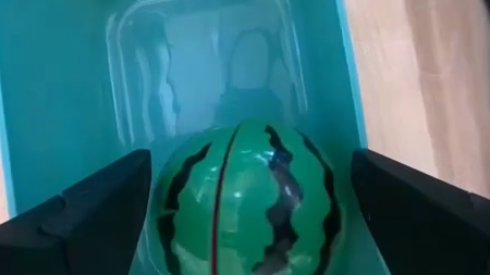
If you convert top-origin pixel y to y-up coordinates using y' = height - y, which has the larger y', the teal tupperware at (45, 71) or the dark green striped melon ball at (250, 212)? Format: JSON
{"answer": "the teal tupperware"}
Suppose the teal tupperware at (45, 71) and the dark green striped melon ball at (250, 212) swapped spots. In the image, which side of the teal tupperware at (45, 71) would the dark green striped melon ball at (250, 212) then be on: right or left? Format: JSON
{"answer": "left"}
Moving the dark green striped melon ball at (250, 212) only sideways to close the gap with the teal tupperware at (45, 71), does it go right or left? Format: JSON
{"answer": "left"}
